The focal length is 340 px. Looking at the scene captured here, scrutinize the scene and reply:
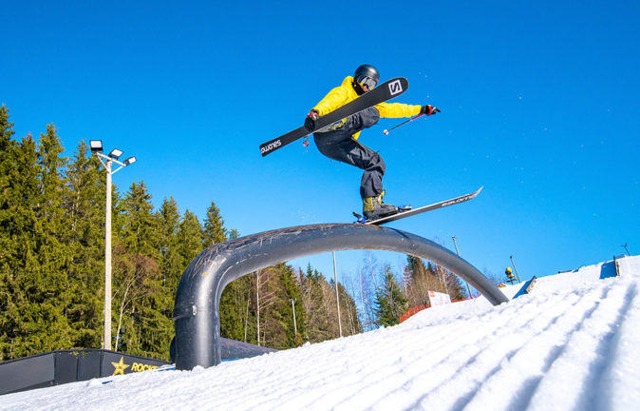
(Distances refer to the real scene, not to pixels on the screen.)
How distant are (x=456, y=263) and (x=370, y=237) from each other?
1904 millimetres

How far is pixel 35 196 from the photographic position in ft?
49.9

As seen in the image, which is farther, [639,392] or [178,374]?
[178,374]

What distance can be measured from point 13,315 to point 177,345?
14.7 metres

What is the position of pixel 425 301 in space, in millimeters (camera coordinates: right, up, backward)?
(10747, -9687, -34938)

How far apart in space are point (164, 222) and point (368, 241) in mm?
27287

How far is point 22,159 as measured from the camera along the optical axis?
14969 millimetres

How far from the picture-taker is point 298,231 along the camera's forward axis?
400 cm

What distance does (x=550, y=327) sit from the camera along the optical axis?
1499 mm

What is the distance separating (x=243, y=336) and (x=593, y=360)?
27.8m

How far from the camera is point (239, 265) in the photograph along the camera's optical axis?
11.2 feet

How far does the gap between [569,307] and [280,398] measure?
64.6 inches

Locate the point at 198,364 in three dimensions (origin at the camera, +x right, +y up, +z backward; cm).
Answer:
(-99, -131, -282)

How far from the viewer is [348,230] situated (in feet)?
14.5

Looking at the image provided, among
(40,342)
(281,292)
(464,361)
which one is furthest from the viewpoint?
(281,292)

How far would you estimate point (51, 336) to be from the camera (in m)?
13.3

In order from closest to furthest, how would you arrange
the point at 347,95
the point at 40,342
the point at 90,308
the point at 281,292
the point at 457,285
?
1. the point at 347,95
2. the point at 40,342
3. the point at 90,308
4. the point at 281,292
5. the point at 457,285

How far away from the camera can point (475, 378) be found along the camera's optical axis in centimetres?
103

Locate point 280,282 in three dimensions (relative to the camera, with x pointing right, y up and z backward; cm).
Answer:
(-377, -732, -3297)

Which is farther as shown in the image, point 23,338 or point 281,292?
point 281,292

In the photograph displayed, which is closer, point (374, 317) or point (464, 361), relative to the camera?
point (464, 361)

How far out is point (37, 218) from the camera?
48.7 feet

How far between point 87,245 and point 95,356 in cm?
1328
